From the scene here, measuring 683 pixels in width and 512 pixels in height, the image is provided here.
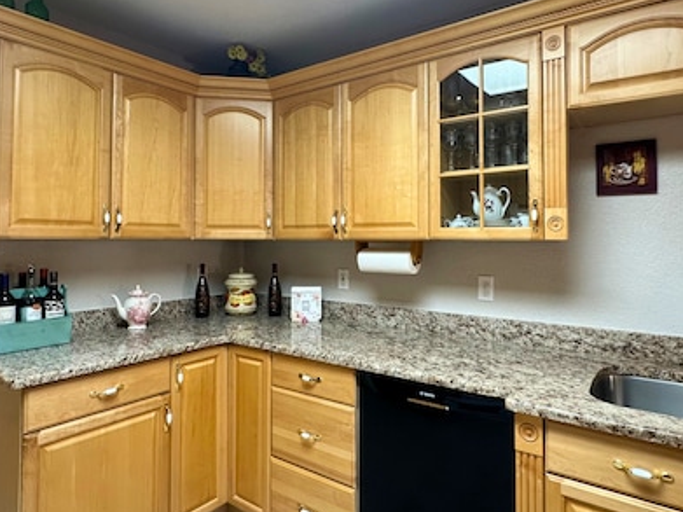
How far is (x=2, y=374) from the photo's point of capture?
1.56 meters

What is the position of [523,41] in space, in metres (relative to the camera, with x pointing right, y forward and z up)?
(0.65, 1.57, 0.78)

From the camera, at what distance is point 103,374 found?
172cm

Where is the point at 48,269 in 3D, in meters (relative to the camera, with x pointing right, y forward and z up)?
(-1.31, 2.09, -0.05)

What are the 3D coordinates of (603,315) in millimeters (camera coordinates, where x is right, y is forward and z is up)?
(1027, 1768, -225)

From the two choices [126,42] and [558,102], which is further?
[126,42]

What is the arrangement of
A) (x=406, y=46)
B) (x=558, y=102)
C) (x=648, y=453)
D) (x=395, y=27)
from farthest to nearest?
1. (x=395, y=27)
2. (x=406, y=46)
3. (x=558, y=102)
4. (x=648, y=453)

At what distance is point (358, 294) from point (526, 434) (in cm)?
124

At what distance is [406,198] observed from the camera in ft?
6.19

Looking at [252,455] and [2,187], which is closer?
[2,187]

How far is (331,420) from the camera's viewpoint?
1.80m

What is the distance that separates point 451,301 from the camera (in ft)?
7.05

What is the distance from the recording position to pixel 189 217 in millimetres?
2276

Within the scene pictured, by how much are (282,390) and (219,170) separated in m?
1.13

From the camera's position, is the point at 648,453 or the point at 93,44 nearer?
the point at 648,453

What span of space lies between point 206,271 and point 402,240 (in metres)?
1.34

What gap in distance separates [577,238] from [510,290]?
1.15ft

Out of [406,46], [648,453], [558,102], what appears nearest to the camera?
[648,453]

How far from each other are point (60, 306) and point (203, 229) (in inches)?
27.2

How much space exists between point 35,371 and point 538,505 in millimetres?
1633

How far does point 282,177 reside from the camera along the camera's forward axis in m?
2.31

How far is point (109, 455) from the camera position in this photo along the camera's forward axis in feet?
5.75

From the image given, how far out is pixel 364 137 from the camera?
198 cm
